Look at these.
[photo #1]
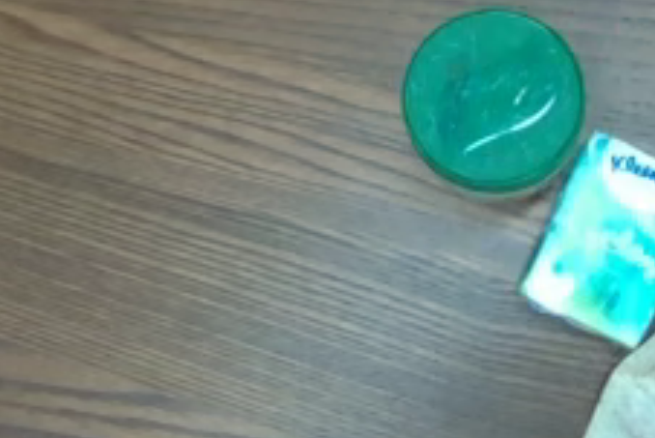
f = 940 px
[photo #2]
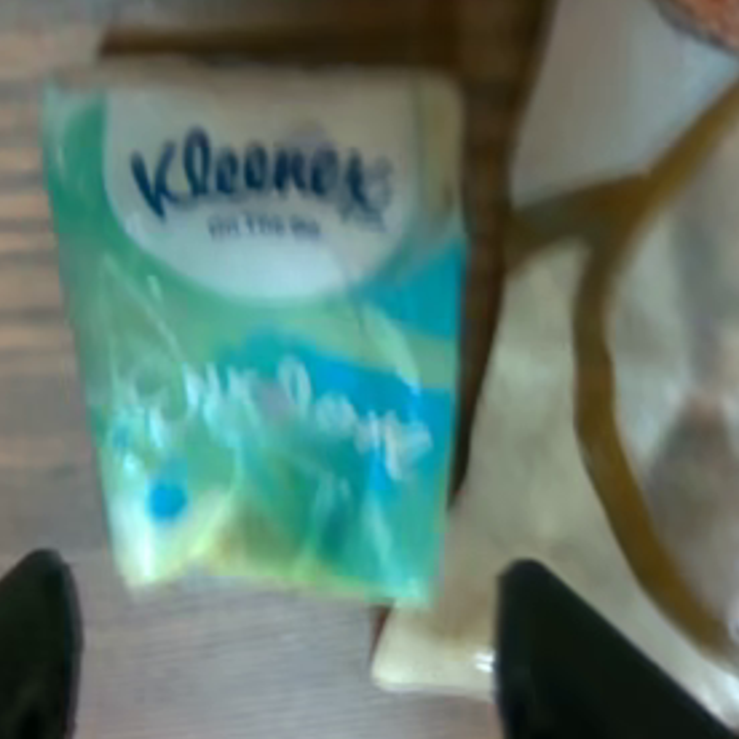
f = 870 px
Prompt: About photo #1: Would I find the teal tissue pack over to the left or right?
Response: Right.

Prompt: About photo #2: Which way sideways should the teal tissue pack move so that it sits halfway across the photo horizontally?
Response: Right.

